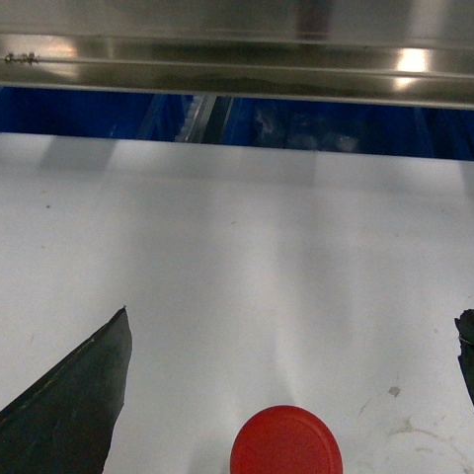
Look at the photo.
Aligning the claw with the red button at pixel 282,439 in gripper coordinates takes 1 mm to the right and 56 mm down.
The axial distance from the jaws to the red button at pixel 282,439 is 9 mm.
